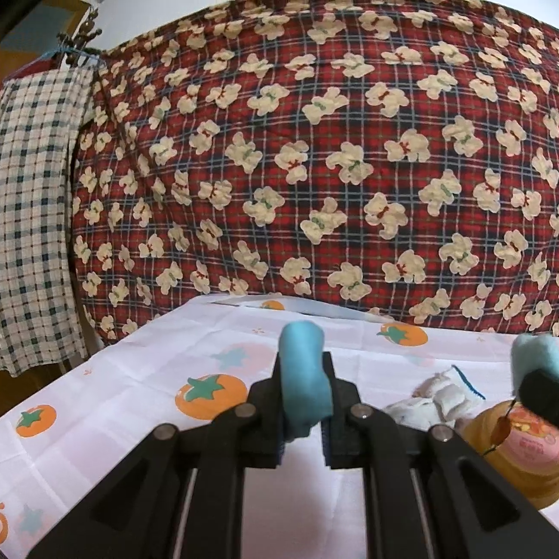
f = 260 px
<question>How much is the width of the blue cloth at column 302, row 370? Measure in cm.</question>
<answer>roughly 1.5cm</answer>
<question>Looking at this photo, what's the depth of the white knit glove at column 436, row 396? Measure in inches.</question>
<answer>roughly 8.6in</answer>
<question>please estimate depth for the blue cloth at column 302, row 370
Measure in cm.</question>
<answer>roughly 8.1cm</answer>
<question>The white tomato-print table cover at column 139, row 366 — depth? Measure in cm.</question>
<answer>roughly 28.9cm</answer>
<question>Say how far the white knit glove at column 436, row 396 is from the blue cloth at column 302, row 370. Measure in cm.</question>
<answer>roughly 20.4cm</answer>
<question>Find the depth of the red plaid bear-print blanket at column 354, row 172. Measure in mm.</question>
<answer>roughly 387mm</answer>
